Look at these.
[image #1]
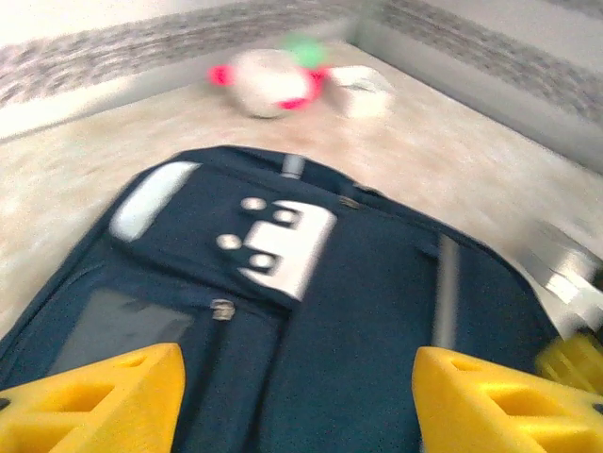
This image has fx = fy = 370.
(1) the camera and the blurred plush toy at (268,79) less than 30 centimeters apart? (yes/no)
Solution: No
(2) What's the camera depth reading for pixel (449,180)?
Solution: About 52.8 centimeters
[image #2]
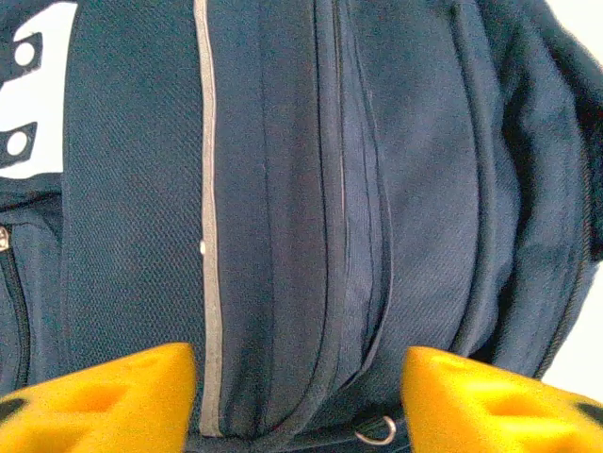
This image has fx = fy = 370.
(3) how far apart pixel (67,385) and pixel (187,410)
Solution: About 3.1 centimeters
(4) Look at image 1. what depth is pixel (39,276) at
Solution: About 35.3 centimeters
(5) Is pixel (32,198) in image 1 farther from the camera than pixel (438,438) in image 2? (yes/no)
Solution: Yes
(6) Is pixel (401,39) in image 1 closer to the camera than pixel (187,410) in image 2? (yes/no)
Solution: No
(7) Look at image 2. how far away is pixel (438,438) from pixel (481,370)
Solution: About 1.7 centimeters
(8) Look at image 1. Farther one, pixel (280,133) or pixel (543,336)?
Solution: Pixel (280,133)
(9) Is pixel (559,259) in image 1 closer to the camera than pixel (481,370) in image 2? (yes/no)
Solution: No
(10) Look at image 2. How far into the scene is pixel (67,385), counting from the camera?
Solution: About 7.0 centimeters
